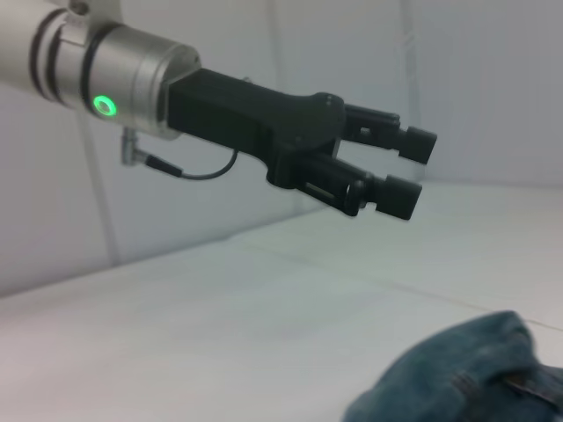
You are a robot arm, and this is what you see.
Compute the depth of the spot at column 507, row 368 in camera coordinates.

13.5 inches

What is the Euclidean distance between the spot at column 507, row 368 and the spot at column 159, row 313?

16.4 inches

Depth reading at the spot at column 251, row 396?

17.0 inches

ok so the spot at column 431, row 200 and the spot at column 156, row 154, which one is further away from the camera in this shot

the spot at column 431, row 200

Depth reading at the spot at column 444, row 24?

43.9 inches

